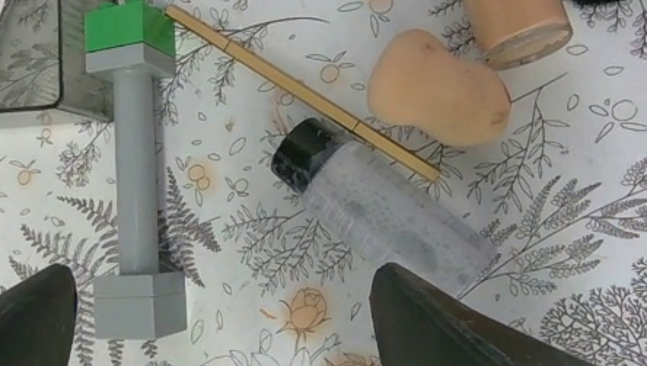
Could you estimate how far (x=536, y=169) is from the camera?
264mm

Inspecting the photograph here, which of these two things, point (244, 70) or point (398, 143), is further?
point (244, 70)

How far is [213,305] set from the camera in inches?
11.58

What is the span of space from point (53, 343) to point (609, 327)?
209 mm

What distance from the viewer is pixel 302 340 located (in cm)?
28.3

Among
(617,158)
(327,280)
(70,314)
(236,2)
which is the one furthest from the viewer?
(236,2)

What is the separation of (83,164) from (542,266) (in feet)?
0.730

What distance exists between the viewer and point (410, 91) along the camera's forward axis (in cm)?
24.5

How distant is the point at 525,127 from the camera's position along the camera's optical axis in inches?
10.49

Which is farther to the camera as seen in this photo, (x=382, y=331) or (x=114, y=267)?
(x=114, y=267)

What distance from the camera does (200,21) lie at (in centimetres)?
30.5

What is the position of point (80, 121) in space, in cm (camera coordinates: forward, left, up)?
(31.3, 12.6, 3.2)

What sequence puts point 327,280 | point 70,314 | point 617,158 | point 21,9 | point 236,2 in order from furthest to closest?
point 21,9
point 236,2
point 327,280
point 617,158
point 70,314

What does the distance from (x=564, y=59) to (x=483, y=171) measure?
5.3 centimetres

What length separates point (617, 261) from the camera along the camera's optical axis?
255mm

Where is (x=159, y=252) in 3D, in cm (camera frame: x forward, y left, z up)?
(30.3, 8.1, -3.5)

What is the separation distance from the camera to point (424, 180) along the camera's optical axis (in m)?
0.274

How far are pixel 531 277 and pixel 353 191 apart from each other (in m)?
0.079

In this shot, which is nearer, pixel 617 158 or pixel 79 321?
pixel 617 158

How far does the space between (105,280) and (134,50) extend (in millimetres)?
106

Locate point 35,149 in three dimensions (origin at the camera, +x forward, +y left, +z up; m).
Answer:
(0.326, 0.158, 0.019)

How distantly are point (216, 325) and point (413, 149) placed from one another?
121mm

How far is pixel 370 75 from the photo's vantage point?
283 mm
